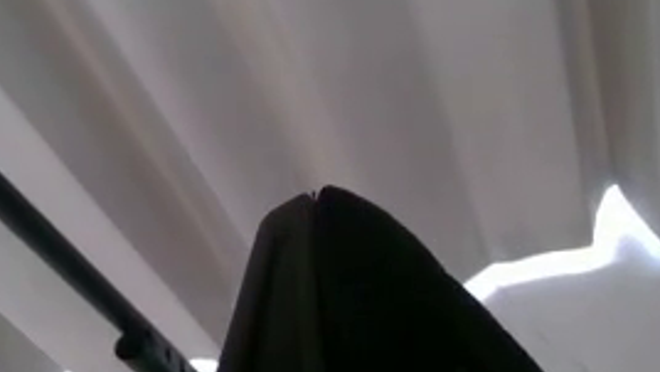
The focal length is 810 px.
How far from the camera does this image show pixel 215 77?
967 millimetres

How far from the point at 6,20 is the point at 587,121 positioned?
0.759m

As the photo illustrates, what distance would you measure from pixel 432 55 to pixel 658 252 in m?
0.566

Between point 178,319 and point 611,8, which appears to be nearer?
point 611,8

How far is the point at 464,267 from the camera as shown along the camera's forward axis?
1304 mm

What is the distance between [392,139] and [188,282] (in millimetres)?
401

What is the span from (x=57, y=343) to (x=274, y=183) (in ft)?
1.570

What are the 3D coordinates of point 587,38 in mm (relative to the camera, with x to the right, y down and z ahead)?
(305, -176, 1018)

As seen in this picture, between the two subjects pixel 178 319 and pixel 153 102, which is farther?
pixel 178 319

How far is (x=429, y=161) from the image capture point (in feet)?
3.716

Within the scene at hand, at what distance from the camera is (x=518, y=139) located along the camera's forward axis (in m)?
1.125

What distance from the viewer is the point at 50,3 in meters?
0.852

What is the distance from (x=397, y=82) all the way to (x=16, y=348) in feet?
2.643

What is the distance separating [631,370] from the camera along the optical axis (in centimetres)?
120.9

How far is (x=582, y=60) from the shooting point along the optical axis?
104.3 centimetres

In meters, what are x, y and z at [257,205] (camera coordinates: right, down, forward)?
(-0.107, 0.030, 1.131)

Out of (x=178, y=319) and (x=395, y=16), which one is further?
(x=178, y=319)

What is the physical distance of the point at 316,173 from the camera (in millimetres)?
1105

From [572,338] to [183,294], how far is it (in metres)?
0.606

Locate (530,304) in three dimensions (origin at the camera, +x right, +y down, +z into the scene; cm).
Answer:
(31.4, 19.2, 130.8)

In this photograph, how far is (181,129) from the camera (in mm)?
1030
